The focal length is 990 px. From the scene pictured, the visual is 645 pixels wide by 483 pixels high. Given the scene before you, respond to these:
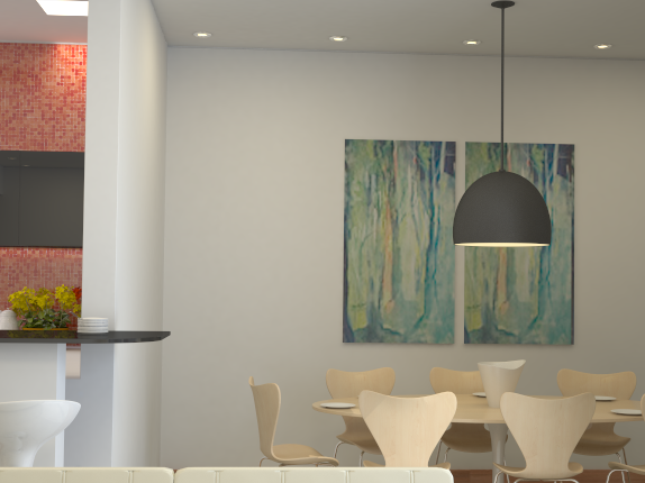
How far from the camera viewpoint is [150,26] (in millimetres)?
6118

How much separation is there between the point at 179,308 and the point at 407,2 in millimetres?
2741

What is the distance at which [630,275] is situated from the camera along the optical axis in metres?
7.49

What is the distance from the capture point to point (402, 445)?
17.0ft

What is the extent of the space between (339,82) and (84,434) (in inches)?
143

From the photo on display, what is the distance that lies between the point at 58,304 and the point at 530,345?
3.48 meters

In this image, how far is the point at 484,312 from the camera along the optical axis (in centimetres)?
738

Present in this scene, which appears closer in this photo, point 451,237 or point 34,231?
point 34,231

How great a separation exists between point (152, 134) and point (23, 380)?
2554mm

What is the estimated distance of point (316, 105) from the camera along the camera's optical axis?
7.39 meters

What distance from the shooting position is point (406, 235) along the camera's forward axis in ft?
24.2

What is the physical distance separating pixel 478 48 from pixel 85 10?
2.81 meters

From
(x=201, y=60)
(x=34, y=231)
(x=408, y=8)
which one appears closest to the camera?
(x=408, y=8)

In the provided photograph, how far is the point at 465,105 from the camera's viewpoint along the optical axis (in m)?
7.46

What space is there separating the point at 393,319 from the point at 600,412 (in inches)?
76.9

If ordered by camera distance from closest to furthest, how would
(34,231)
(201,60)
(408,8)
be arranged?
(408,8) → (34,231) → (201,60)

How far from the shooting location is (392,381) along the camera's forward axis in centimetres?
667

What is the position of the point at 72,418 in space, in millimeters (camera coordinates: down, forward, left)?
(670, 3763, 947)

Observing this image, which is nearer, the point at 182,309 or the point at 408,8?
the point at 408,8

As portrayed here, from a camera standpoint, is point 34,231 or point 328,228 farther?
point 328,228

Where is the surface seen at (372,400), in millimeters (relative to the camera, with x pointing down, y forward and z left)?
(828, 5174, -261)

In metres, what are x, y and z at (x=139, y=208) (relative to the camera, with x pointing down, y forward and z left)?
(-0.19, 5.72, 1.05)

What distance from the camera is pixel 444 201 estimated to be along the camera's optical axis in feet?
24.3
